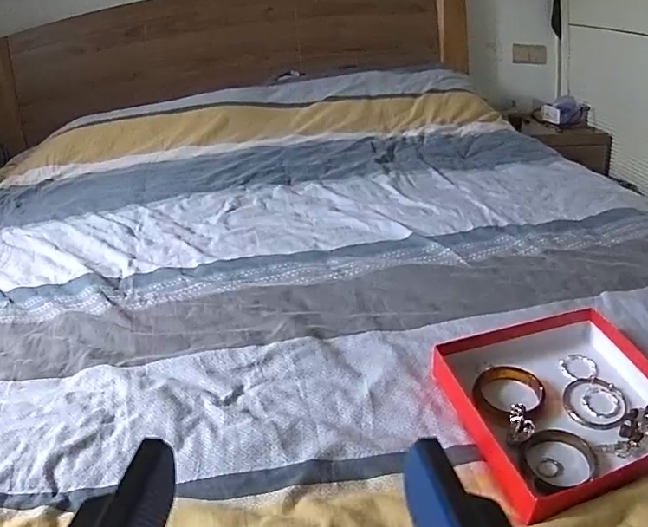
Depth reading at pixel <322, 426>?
~0.47m.
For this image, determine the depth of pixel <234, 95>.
~1.63m.
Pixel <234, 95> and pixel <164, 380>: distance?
~1.28m.
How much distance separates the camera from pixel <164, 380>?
~0.54m.
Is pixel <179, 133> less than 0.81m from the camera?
No.
